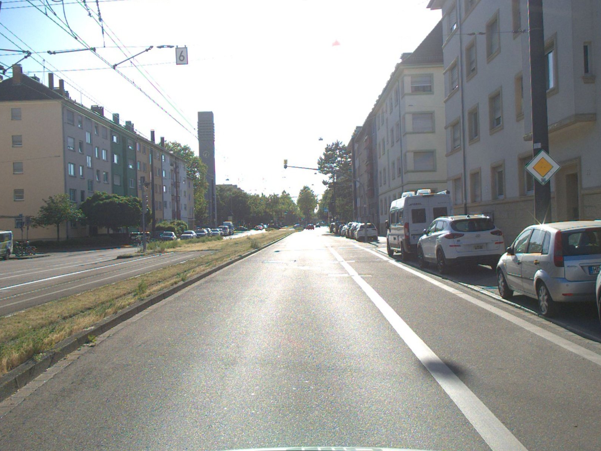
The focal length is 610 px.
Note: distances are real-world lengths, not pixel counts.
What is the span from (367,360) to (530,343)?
94.3 inches

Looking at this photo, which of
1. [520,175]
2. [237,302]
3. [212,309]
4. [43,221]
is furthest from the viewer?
[43,221]

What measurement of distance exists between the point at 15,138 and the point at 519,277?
217 feet

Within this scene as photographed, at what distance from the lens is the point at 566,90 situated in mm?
18273

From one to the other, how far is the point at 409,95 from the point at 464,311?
42.5 m

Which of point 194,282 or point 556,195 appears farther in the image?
point 556,195

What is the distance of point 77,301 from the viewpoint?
41.5 feet

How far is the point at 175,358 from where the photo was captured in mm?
6971

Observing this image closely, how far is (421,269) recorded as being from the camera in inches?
815

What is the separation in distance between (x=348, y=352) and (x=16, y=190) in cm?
6739

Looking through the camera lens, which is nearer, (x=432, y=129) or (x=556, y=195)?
(x=556, y=195)

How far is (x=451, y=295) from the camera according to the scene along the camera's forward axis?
13.1m

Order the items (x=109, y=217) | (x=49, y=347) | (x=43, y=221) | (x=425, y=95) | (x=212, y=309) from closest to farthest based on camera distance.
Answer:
(x=49, y=347)
(x=212, y=309)
(x=425, y=95)
(x=43, y=221)
(x=109, y=217)

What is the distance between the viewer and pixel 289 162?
164ft

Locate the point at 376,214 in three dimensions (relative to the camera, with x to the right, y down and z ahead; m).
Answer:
(9.45, -1.37, 75.82)

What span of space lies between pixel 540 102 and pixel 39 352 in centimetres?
1819

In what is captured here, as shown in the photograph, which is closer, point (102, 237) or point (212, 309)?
point (212, 309)

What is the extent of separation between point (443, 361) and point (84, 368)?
12.8 feet

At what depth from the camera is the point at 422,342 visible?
7959 millimetres

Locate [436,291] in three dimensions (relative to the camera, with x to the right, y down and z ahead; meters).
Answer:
(3.14, 1.46, 14.01)

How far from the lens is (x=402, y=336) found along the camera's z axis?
837 cm

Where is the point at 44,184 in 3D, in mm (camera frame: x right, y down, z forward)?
(-28009, -4230, 66372)

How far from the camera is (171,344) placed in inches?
306
